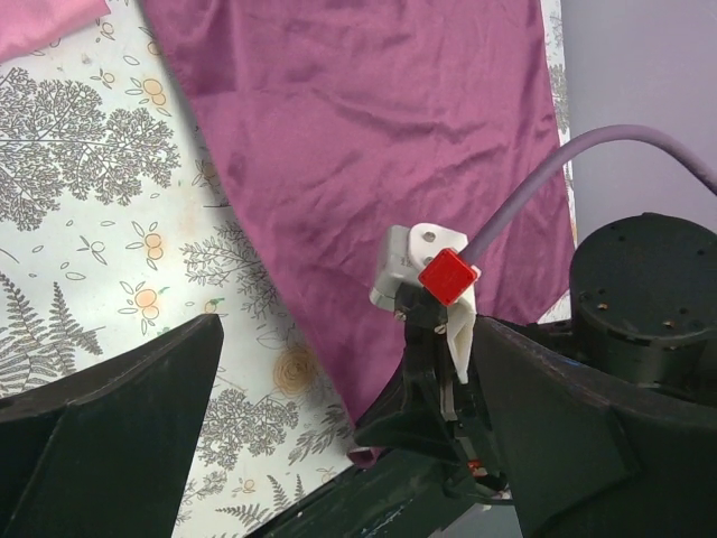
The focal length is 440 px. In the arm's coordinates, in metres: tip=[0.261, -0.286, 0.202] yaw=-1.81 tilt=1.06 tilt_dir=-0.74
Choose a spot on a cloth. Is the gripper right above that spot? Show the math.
Cloth: pixel (30, 22)
Spot straight below the gripper: (169, 298)
Gap right in the image: about -0.075 m
Gap up in the image: about 0.147 m
Image right, in the arm's axes = (cos(yaw), sin(yaw)) = (cos(-1.81), sin(-1.81)) = (-0.237, -0.972)
Image up, in the arm's axes = (-sin(yaw), cos(yaw)) = (0.972, -0.237)
Move = gap right * image right + gap up * image up = -0.075 * (-0.237, -0.972) + 0.147 * (0.972, -0.237) = (0.161, 0.038) m
Goal = tip + move = (0.261, -0.286) + (0.161, 0.038) = (0.422, -0.248) m
Distance to move = sqrt(0.161^2 + 0.038^2) = 0.165 m
Lined up (within 0.02 m)? 0.165 >= 0.02, so no
